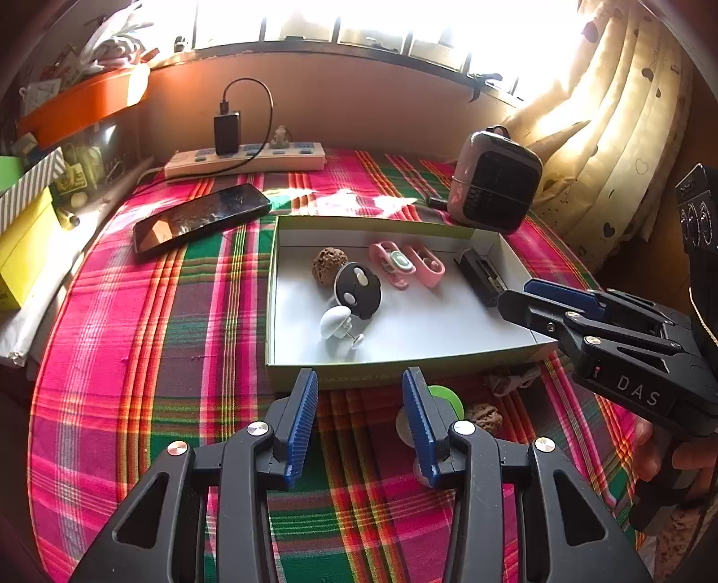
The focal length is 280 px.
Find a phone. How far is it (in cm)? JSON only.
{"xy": [225, 209], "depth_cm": 26.4}
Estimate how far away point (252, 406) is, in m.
0.155
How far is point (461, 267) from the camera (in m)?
0.267
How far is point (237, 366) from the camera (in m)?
0.170
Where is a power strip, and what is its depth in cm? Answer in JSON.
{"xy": [303, 156], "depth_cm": 36.2}
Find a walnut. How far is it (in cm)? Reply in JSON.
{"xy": [330, 260], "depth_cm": 20.9}
